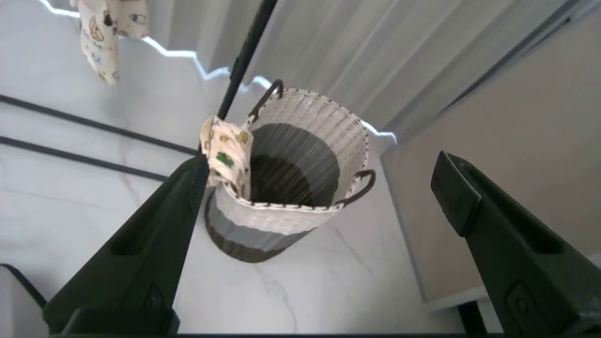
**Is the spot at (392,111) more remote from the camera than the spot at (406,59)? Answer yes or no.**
yes

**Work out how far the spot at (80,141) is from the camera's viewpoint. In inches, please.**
37 in

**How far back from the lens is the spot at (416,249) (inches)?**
52 in

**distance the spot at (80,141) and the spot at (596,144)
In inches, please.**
62 in

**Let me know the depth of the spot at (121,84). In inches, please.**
44 in

